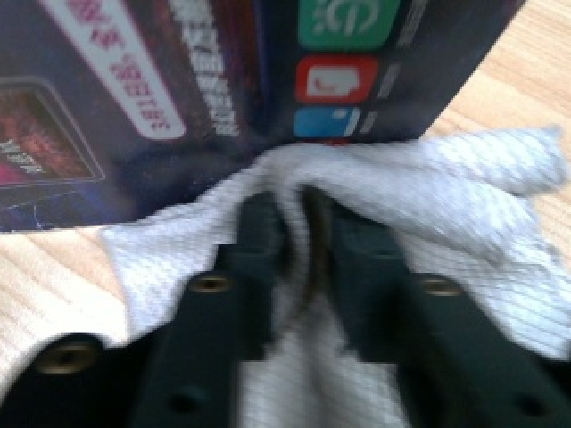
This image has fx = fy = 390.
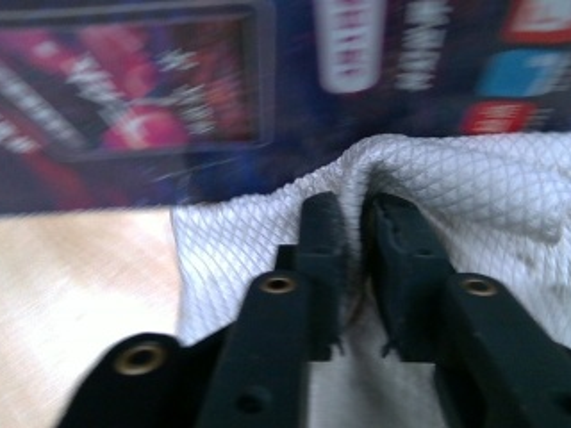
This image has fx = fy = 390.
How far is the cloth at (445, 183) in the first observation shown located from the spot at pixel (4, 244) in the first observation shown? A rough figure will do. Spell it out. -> one hundred thirty-four millimetres
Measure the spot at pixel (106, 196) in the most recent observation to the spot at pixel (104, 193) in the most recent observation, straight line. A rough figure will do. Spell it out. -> two millimetres
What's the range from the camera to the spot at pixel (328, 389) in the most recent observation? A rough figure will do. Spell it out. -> eighty-nine millimetres
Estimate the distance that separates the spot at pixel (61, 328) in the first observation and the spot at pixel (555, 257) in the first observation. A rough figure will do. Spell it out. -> one hundred forty millimetres
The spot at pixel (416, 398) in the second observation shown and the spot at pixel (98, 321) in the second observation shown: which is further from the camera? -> the spot at pixel (98, 321) in the second observation shown
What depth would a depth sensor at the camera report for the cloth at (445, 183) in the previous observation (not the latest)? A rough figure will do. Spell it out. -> ninety-six millimetres
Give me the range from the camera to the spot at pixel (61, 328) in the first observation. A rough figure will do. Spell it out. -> one hundred thirteen millimetres
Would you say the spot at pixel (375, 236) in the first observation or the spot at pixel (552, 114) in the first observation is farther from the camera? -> the spot at pixel (552, 114) in the first observation
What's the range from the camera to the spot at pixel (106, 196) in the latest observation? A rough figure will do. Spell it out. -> one hundred twenty-six millimetres
